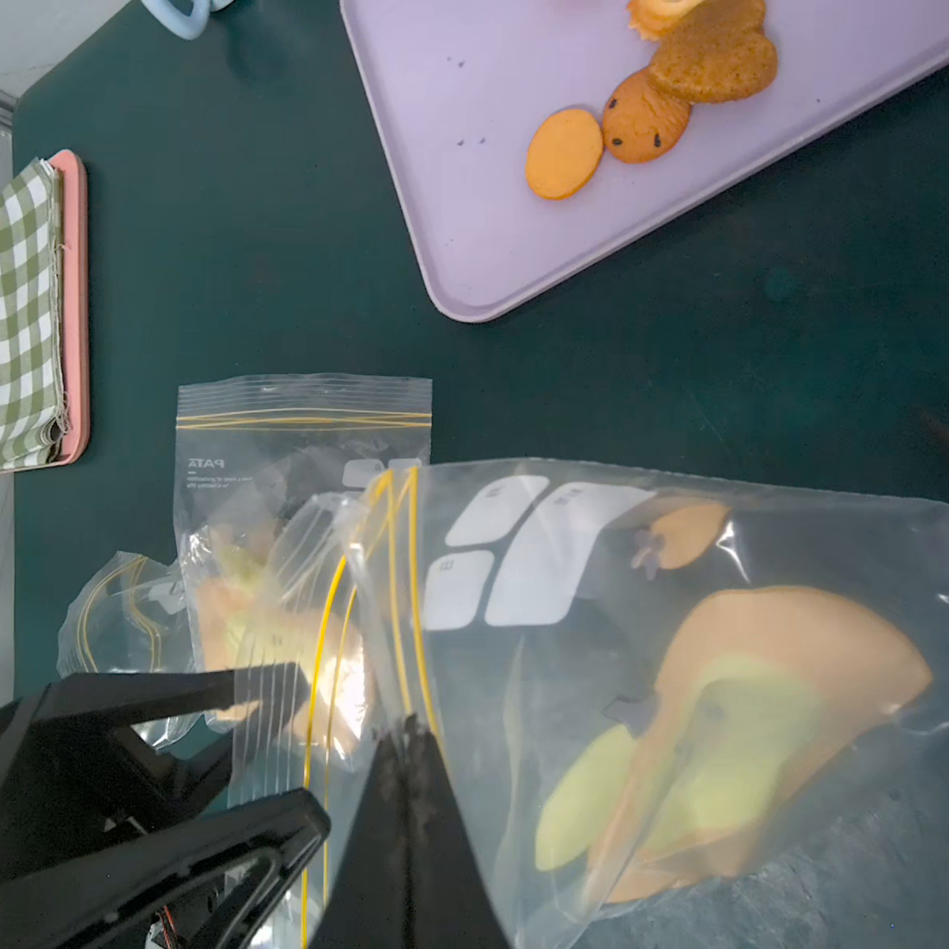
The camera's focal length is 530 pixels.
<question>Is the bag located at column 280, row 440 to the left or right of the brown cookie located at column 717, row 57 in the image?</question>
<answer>left</answer>
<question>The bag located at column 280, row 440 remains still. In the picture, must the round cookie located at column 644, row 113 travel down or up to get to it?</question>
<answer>down</answer>
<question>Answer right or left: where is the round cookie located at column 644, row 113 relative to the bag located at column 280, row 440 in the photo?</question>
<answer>right</answer>
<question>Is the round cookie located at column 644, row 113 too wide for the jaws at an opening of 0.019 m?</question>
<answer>yes</answer>
